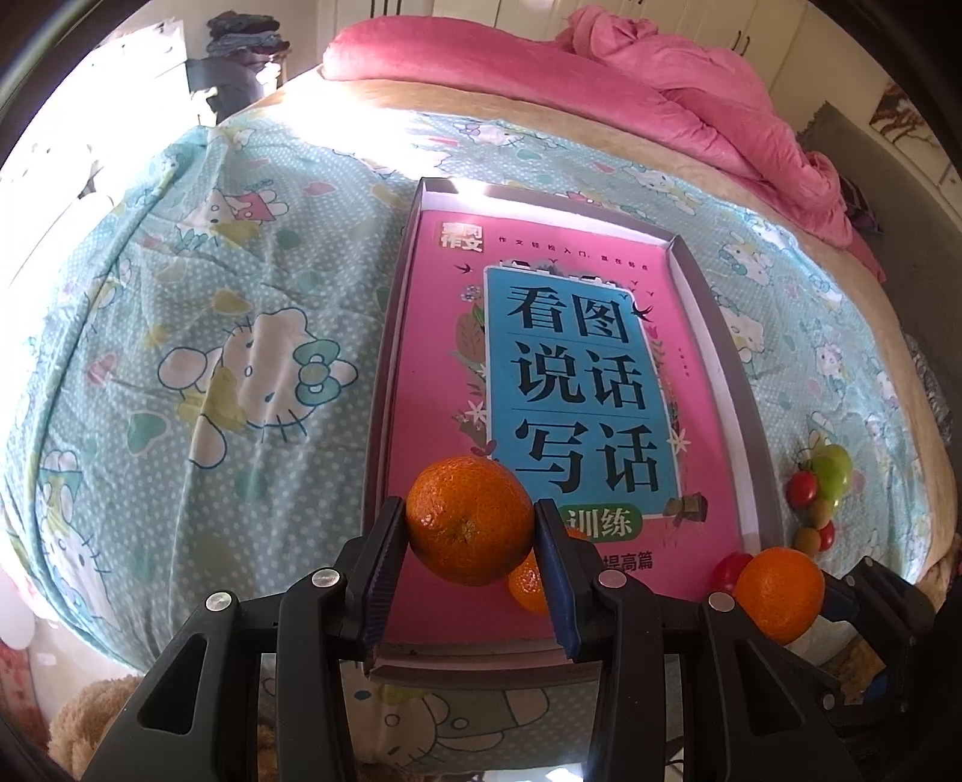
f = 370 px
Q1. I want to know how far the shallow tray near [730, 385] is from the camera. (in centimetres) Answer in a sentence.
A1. From the viewpoint of this photo, the shallow tray near [730, 385] is 21.1 cm away.

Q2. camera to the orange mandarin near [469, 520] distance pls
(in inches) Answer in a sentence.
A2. The distance from the camera to the orange mandarin near [469, 520] is 3.9 in.

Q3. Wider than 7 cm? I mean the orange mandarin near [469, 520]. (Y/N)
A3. N

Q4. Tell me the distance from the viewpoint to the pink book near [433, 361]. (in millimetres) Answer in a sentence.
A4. In this image, the depth of the pink book near [433, 361] is roughly 197 mm.

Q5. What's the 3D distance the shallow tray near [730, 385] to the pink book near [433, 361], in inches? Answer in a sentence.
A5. Between the shallow tray near [730, 385] and the pink book near [433, 361], the distance is 7.9 in.

